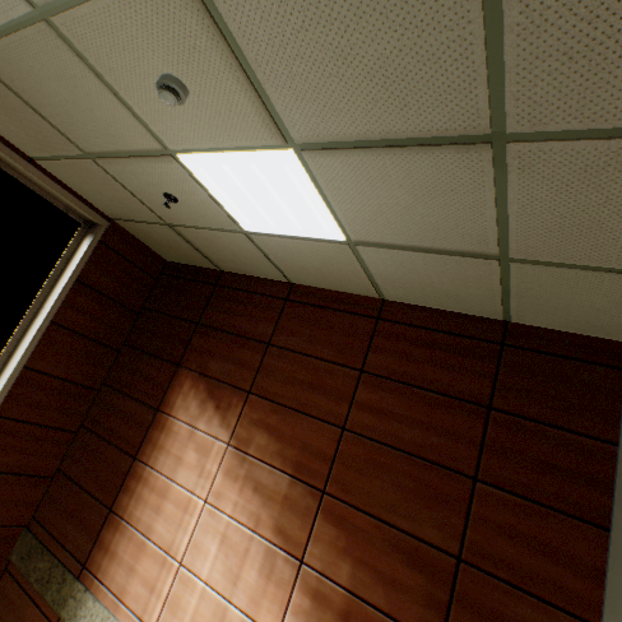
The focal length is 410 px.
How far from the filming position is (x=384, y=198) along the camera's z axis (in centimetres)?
233

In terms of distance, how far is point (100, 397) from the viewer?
15.5 feet

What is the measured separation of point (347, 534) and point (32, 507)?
11.5ft

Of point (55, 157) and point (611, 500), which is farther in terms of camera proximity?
point (55, 157)

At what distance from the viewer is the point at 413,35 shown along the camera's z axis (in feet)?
4.49

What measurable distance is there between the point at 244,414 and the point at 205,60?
3038 millimetres

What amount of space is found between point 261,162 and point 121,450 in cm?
348

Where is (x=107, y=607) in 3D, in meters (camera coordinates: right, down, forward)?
(-1.79, 2.56, 3.69)

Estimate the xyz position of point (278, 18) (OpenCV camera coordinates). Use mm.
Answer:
(-125, -1121, 1453)

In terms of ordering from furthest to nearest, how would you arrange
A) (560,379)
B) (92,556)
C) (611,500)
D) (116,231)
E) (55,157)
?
(116,231)
(92,556)
(55,157)
(560,379)
(611,500)

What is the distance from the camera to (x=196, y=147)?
246 centimetres

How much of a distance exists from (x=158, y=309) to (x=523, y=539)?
4115 mm

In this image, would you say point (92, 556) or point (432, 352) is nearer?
point (432, 352)

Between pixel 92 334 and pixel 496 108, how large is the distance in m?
4.51

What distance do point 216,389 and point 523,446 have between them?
2.66m

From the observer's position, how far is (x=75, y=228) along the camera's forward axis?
14.0 ft

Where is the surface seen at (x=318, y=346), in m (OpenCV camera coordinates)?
(0.05, 0.31, 3.91)

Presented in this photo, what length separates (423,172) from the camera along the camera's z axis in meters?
2.02

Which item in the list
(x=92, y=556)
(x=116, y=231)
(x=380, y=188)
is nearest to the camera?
(x=380, y=188)

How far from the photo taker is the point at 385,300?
12.6ft

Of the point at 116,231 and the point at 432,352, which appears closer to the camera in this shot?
the point at 432,352

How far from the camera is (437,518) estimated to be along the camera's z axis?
3045 millimetres

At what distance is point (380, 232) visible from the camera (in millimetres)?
2710
